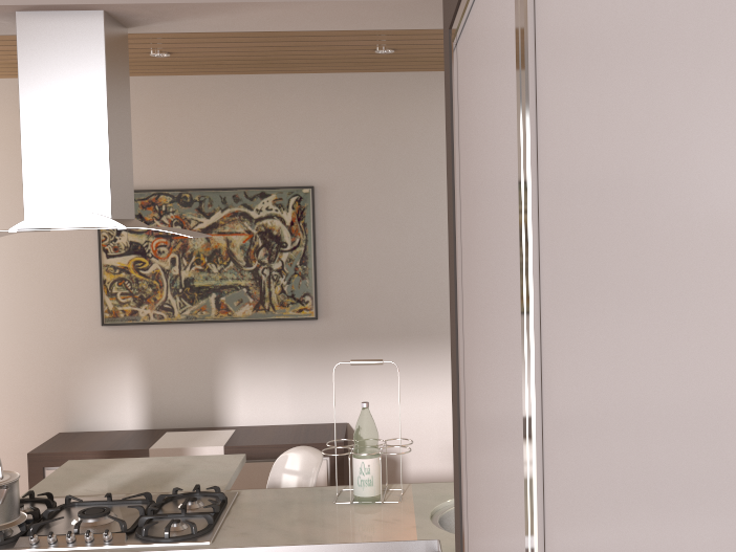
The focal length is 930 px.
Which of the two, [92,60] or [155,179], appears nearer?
[92,60]

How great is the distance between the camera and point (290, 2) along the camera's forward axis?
2634mm

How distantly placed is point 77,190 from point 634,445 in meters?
2.57

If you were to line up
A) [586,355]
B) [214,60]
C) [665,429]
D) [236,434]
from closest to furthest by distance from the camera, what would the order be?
[665,429]
[586,355]
[214,60]
[236,434]

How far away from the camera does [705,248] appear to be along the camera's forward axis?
11.0 inches

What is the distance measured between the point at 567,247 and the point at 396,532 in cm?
234

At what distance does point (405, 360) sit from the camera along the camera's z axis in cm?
563

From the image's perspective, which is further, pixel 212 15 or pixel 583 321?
pixel 212 15

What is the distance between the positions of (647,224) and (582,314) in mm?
126

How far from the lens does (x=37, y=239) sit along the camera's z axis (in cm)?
563

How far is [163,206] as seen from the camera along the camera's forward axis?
220 inches

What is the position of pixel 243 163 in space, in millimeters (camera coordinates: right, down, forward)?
(-736, -668, 5584)

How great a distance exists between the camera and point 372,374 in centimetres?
564

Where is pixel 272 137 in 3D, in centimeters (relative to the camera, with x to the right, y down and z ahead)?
(-57, -82, 557)

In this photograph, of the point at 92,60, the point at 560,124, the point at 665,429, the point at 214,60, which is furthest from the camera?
the point at 214,60

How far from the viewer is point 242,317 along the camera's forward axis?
562cm

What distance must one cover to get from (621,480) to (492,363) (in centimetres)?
48

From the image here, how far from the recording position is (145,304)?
5.63 meters

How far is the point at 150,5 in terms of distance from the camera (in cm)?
266

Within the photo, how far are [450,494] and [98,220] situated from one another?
1.40 m

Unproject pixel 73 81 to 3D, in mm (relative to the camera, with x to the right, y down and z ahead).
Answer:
(-841, -560, 2720)

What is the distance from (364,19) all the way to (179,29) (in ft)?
1.96

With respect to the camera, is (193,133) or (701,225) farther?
(193,133)
